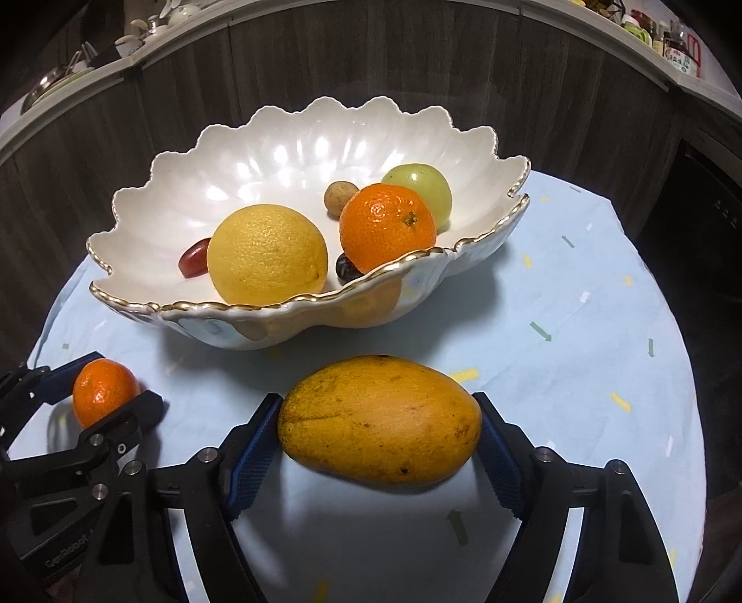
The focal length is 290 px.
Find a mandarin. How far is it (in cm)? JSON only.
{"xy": [387, 221], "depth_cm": 11.7}
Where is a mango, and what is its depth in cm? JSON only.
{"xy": [372, 420], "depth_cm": 8.6}
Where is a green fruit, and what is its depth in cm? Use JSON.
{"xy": [423, 178], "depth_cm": 14.9}
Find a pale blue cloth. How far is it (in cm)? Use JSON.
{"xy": [568, 273], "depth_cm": 17.0}
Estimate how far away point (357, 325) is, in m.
0.106
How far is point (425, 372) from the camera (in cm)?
9.9
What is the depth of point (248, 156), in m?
0.226
